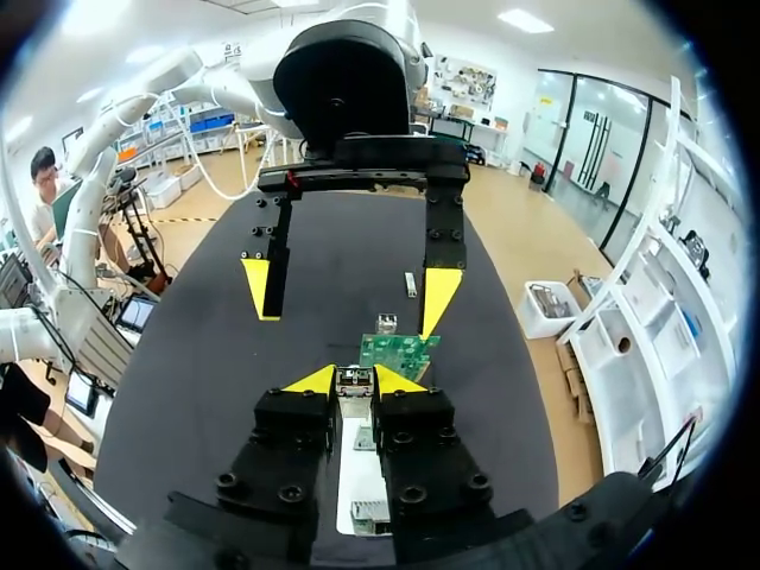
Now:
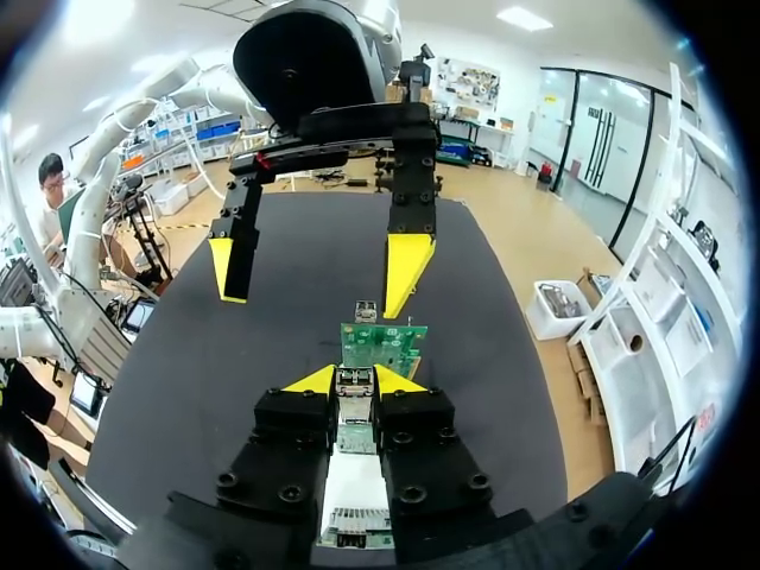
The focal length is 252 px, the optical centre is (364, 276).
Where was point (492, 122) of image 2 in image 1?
[486, 122]
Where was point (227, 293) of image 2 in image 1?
[265, 313]
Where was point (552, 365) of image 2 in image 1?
[542, 364]
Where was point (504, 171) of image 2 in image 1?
[496, 170]
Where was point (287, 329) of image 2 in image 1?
[295, 331]
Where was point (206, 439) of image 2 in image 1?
[219, 442]
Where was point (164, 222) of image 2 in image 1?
[156, 215]
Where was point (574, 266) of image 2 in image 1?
[564, 267]
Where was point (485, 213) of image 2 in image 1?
[477, 211]
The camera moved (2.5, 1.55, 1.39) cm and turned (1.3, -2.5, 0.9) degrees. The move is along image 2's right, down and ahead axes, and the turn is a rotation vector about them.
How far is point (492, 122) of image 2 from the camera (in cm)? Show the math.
Same point in image 1: (486, 122)
Lens distortion: too large to triangulate
Estimated depth: about 320.4 cm
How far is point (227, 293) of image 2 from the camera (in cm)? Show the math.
Same point in image 1: (265, 313)
Lens distortion: too large to triangulate
Estimated depth: about 12.6 cm
